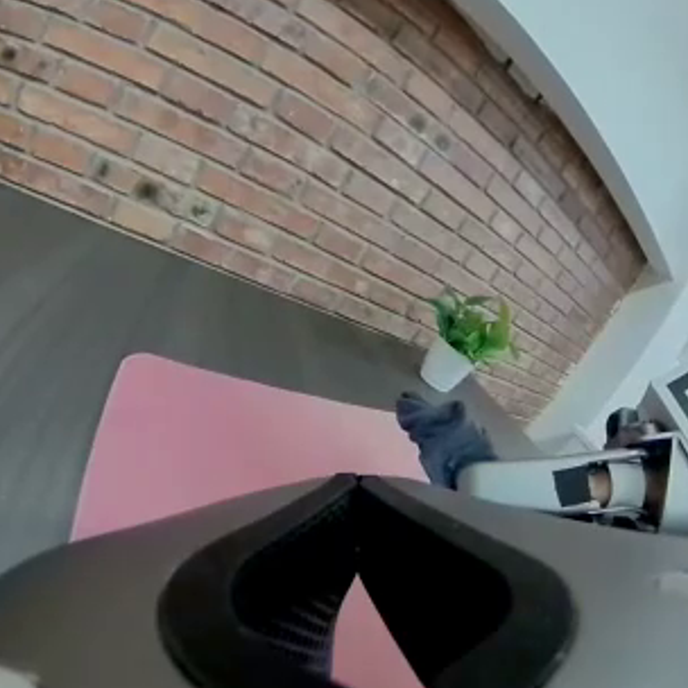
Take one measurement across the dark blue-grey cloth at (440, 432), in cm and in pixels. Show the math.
Actual size ≈ 3.9 cm
Edge pixels: (416, 447), (467, 417)
Size in the image = √((467 − 416)² + (447 − 417)²) = 59 px
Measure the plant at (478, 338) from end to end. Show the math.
Actual size ≈ 14.5 cm
Edge pixels: (468, 297), (485, 365)
Size in the image = √((485 − 468)² + (365 − 297)²) = 70 px
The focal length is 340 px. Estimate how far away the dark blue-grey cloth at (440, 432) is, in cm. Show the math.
Distance = focal length × actual size ÷ size in the image = 340 × 3.9 ÷ 59 = 22.5 cm
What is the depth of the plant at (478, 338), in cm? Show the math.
Distance = focal length × actual size ÷ size in the image = 340 × 14.5 ÷ 70 = 70.4 cm
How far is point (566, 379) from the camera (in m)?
1.27
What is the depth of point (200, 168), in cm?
54.3
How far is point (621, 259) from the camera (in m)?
1.05
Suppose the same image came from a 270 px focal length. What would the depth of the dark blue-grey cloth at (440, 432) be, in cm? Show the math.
Distance = focal length × actual size ÷ size in the image = 270 × 3.9 ÷ 59 = 17.8 cm
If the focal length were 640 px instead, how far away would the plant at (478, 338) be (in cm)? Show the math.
Distance = focal length × actual size ÷ size in the image = 640 × 14.5 ÷ 70 = 132.6 cm
